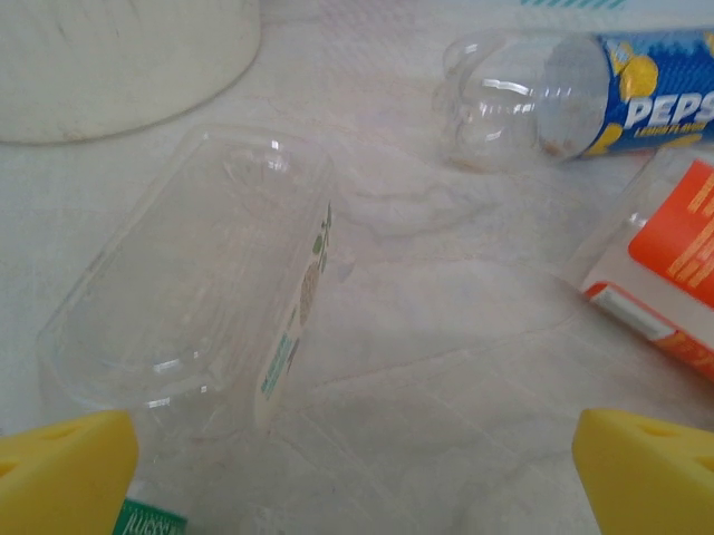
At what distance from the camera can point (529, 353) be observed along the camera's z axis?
0.545 ft

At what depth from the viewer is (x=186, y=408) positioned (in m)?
0.151

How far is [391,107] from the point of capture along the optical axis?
0.861ft

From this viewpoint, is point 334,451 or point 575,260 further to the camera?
point 575,260

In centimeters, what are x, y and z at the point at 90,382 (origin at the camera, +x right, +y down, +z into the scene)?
(-9.3, 4.1, 15.6)

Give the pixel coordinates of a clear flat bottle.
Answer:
(190, 279)

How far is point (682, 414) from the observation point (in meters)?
0.153

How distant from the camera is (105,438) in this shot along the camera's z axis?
8.3 cm

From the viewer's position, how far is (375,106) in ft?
0.862

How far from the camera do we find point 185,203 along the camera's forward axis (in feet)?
0.692

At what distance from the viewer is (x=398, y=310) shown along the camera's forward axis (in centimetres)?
17.7

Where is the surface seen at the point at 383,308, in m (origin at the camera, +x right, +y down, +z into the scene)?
(0.013, 0.016, 0.178)

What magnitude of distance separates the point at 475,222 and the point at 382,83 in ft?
0.416

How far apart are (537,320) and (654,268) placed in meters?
0.050

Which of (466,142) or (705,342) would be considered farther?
(466,142)

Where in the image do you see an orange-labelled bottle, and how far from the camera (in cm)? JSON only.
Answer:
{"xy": [669, 252], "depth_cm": 13.0}

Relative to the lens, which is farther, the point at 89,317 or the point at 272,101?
the point at 272,101

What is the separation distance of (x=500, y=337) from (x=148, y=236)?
15.8cm

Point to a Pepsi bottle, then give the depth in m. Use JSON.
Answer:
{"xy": [570, 95], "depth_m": 0.194}

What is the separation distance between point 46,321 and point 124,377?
44mm
